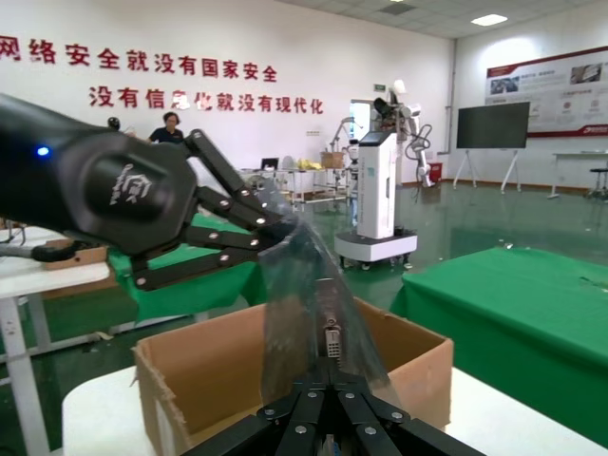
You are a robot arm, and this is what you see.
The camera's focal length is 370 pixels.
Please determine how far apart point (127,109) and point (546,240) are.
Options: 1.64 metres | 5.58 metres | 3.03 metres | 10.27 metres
5.58 metres
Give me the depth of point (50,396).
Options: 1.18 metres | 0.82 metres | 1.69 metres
1.69 metres
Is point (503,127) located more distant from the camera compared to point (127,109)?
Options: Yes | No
Yes
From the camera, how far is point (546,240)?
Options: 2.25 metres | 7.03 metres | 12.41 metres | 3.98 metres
3.98 metres
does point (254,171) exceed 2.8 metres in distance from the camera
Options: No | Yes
Yes
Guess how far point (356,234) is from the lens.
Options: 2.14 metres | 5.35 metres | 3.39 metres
3.39 metres
